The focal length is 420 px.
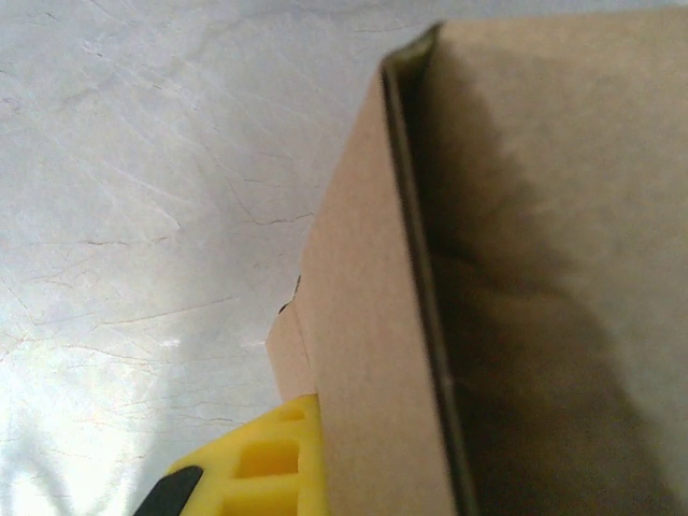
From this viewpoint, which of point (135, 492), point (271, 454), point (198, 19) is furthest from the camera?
point (135, 492)

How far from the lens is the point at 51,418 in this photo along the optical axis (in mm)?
280

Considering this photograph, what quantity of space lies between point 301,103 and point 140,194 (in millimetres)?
111

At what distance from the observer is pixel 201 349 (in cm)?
28.4

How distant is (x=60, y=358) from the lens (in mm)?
270

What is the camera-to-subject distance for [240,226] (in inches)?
10.47

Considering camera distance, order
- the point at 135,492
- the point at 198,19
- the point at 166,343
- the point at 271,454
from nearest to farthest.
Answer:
the point at 271,454 < the point at 198,19 < the point at 166,343 < the point at 135,492

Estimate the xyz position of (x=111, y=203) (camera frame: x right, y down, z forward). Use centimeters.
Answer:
(-13.5, -3.3, 25.0)

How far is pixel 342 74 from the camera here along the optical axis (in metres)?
0.252

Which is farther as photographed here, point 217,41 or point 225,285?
point 225,285

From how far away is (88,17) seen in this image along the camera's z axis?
0.734 feet

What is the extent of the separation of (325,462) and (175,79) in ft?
0.778

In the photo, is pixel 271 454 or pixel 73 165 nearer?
pixel 271 454

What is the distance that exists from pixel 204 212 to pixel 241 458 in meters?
0.213

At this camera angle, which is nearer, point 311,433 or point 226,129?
point 311,433

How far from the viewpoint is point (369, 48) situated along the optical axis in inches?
9.84

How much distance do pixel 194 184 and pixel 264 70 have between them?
79 millimetres

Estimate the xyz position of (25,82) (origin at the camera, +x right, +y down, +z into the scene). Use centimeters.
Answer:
(-17.0, -9.6, 22.7)

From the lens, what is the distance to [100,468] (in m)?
0.296

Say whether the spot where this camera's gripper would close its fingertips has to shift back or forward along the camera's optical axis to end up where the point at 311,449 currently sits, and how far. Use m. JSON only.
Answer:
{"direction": "back", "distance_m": 0.024}

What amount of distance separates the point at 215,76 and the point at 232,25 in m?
0.030

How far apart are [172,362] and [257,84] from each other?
0.187 metres

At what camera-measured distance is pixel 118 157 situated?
9.62 inches

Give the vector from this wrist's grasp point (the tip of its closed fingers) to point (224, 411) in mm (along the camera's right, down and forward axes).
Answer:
(-82, 73, 206)

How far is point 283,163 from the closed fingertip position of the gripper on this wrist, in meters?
0.195

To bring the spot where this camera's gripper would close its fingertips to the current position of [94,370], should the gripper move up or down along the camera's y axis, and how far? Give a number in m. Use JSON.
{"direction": "down", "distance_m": 0.038}

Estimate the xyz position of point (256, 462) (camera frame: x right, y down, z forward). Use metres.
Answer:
(-0.014, 0.035, 0.071)
